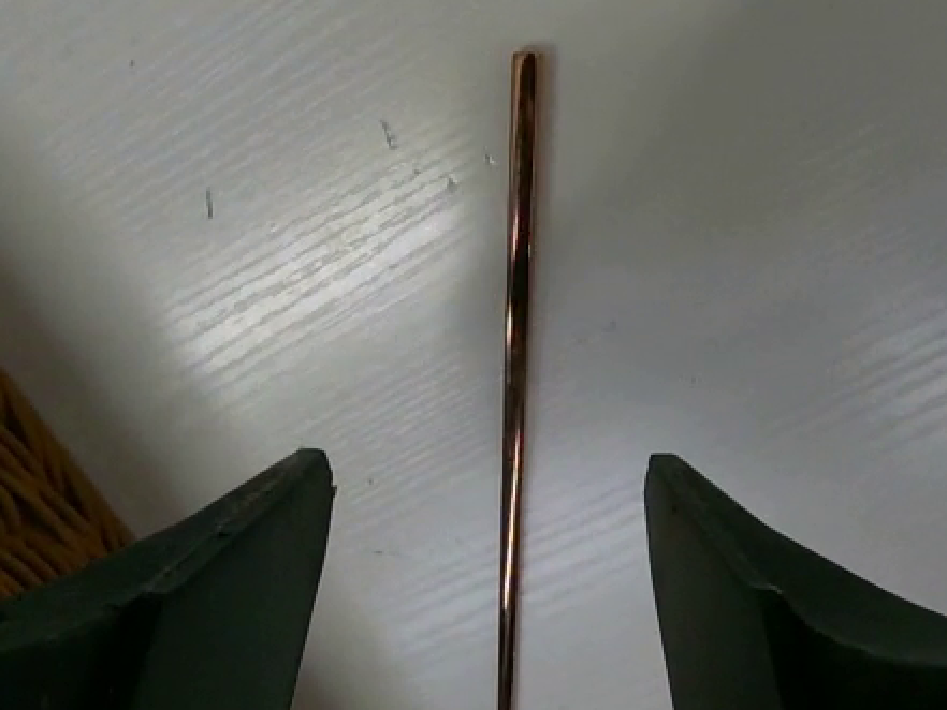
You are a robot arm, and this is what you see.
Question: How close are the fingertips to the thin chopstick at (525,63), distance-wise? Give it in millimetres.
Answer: 87mm

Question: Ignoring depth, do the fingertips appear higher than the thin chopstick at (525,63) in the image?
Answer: no

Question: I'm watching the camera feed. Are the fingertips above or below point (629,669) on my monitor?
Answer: above

